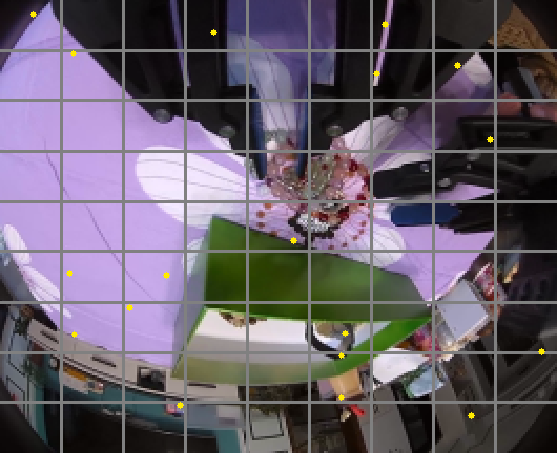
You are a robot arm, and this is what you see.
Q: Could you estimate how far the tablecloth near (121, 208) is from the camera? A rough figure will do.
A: About 13 centimetres.
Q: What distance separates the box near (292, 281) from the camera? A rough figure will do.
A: About 14 centimetres.
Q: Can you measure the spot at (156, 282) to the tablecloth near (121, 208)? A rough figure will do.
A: About 9 centimetres.
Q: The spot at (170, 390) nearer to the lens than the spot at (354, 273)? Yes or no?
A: No.
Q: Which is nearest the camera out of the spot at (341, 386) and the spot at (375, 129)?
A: The spot at (375, 129).
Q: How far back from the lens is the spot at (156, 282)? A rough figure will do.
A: About 18 centimetres.
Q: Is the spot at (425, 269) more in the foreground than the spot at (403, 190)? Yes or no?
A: No.
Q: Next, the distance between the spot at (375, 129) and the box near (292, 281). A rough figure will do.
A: About 12 centimetres.
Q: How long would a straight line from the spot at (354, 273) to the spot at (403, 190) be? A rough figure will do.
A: About 10 centimetres.
